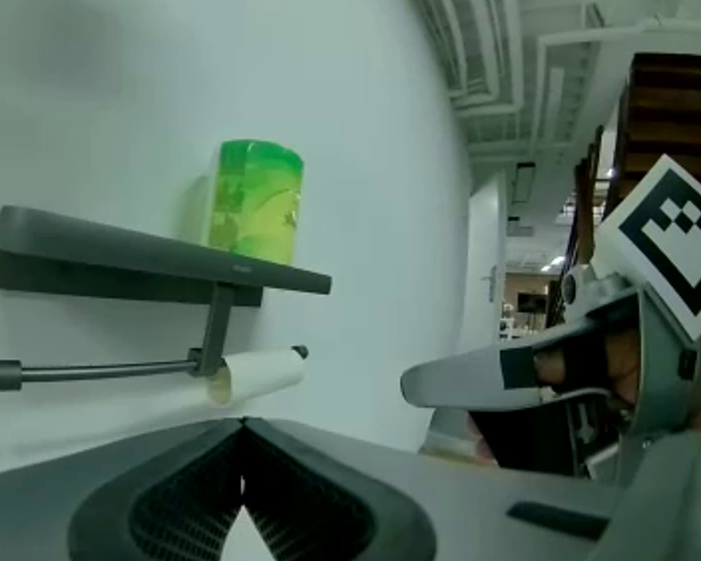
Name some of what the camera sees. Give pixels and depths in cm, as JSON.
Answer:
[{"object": "metal holder bar", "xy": [96, 371], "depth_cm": 12.5}]

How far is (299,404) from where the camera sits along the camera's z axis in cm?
46.4

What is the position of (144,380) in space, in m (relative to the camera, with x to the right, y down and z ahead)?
(-0.175, 0.094, 0.216)

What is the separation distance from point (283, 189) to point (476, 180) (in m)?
3.901

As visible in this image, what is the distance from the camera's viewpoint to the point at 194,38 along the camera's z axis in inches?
9.08

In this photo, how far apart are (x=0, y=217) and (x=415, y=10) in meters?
2.019

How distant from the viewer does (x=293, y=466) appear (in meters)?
0.077

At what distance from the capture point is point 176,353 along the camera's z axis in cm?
24.6

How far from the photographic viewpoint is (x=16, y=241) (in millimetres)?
70

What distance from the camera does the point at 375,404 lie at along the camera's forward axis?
82.2cm

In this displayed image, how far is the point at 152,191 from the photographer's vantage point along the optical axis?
0.212 meters

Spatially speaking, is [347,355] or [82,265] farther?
[347,355]

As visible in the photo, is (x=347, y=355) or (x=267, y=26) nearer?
(x=267, y=26)

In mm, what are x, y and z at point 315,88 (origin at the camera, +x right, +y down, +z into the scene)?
(-40, -315, 446)

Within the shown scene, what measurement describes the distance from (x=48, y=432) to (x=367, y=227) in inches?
24.41

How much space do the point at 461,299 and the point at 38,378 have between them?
2809 millimetres

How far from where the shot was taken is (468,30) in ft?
5.967
